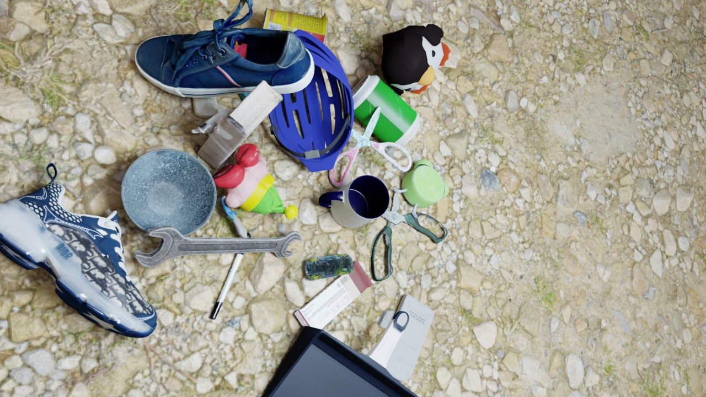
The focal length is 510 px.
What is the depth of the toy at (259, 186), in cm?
83.5
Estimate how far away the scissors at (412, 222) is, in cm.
99.8
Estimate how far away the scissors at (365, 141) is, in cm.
94.7
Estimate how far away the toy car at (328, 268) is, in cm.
90.1
